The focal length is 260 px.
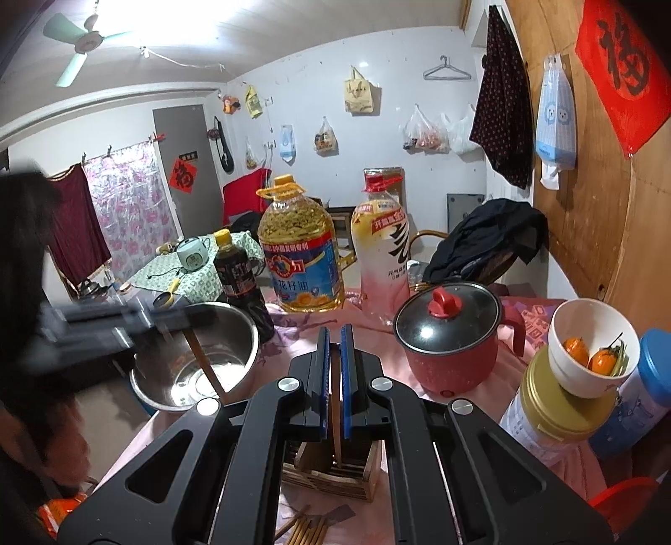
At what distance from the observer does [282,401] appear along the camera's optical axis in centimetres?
7.1

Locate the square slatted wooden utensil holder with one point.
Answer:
[336, 473]

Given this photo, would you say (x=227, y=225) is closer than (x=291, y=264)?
No

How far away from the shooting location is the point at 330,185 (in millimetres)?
2573

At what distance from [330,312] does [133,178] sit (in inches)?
97.44

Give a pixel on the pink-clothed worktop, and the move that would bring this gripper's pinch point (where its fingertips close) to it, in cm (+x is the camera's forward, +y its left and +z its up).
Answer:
(369, 330), offset (40.5, -6.9, -9.6)

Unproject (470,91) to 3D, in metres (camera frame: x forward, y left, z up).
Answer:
(1.606, -1.154, 1.515)

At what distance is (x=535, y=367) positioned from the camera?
200mm

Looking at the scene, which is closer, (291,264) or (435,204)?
(291,264)

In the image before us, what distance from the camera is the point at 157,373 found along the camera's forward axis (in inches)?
16.10

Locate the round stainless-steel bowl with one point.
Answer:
(248, 347)

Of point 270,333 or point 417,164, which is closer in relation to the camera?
point 270,333

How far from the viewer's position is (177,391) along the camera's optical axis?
0.424 meters

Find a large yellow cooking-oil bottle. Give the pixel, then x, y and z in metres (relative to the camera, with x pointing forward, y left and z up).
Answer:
(302, 260), at (0.512, 0.067, 0.015)

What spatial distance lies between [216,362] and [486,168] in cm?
236.8

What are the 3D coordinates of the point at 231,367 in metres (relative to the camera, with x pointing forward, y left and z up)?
(0.494, 0.225, -0.212)

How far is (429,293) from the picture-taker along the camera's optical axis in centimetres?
42.3

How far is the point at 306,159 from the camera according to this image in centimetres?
250.8

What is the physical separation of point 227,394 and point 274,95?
283.2cm

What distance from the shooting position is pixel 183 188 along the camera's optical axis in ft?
7.946

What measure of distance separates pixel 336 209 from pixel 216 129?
6.000 feet
